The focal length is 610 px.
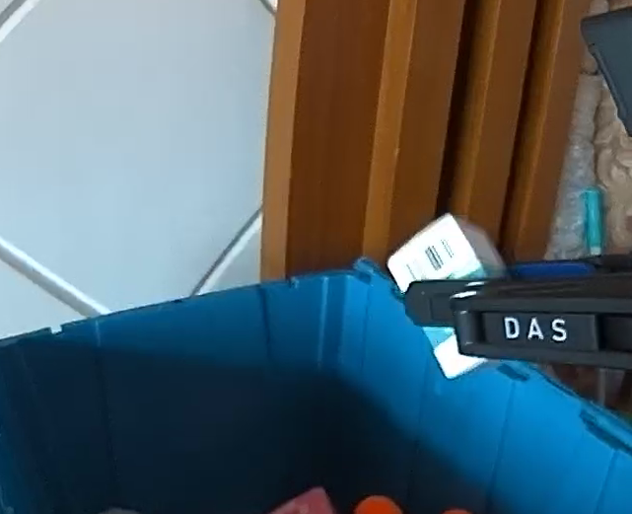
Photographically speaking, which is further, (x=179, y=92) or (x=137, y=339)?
(x=179, y=92)

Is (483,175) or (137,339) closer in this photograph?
(137,339)

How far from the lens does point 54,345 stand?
49.7 cm

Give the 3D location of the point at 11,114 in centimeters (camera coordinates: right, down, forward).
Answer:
(-33.1, -16.9, 59.5)

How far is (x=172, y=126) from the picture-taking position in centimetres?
71.5

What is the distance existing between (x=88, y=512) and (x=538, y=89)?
0.811m

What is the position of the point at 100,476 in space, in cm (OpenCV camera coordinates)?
(-21.6, 19.9, 53.9)

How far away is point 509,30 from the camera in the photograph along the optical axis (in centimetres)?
76.1

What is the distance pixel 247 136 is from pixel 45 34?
0.298 metres

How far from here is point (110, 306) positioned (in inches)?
28.90

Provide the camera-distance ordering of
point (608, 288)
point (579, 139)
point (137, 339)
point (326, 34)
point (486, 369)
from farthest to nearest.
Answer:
point (579, 139)
point (326, 34)
point (137, 339)
point (486, 369)
point (608, 288)

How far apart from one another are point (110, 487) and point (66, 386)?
0.118 meters

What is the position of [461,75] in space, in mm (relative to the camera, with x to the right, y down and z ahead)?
(187, -253, 789)

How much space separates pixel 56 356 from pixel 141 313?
8.6cm

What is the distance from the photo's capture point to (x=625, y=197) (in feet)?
3.416

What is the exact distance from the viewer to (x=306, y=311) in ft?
2.044

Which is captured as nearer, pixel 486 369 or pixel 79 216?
pixel 486 369

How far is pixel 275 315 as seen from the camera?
605 millimetres

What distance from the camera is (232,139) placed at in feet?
2.526

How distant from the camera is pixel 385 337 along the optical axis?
0.586m

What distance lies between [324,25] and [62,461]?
524 mm

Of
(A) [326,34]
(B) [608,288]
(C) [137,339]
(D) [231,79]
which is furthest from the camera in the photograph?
(D) [231,79]

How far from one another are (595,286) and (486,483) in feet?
1.231
